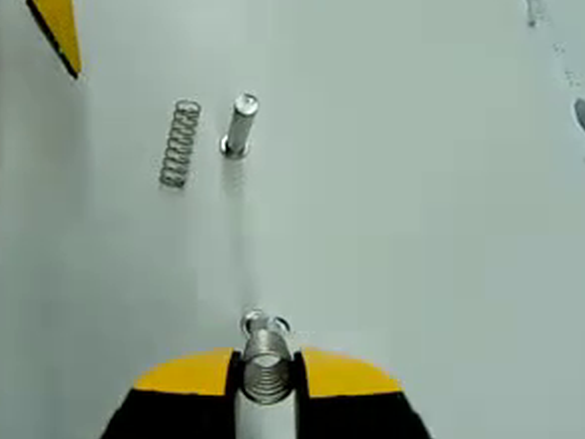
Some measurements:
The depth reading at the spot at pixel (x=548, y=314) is two hundred eighty-five millimetres.
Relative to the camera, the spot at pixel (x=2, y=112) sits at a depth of two hundred eighteen millimetres.
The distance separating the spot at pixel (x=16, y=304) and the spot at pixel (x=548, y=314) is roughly three hundred sixty-six millimetres.
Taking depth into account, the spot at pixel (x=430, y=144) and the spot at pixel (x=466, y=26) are one hundred thirty-nine millimetres apart.
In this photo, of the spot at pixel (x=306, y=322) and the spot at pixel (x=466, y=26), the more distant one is the spot at pixel (x=466, y=26).
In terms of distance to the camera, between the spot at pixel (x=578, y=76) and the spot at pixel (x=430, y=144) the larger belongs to the spot at pixel (x=578, y=76).
